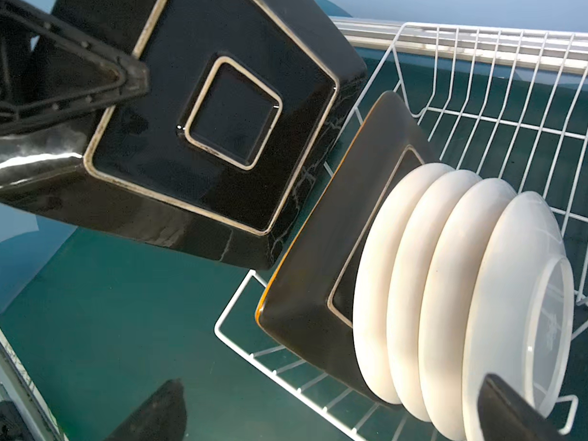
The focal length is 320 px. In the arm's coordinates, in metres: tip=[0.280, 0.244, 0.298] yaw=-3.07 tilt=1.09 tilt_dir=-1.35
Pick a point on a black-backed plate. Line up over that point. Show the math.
Black-backed plate: at (304, 313)
Spot straight below the gripper: (397, 427)
Offset right in the picture ≈ -0.038 m
Offset up in the picture ≈ 0.054 m
Picture right, in the arm's axes = (cos(yaw), sin(yaw)) = (cos(-3.07), sin(-3.07)) = (-0.997, -0.072)
Picture up, in the arm's axes = (-sin(yaw), cos(yaw)) = (0.072, -0.997)
Move = offset right × picture right + offset up × picture up = -0.038 × (-0.997, -0.072) + 0.054 × (0.072, -0.997) = (0.042, -0.051) m
Goal = tip + move = (0.280, 0.244) + (0.042, -0.051) = (0.322, 0.193) m
Length of the move = √(0.042² + (-0.051)²) = 0.066 m
Lined up before moving (within 0.02 m)? 0.066 ≥ 0.02, so no
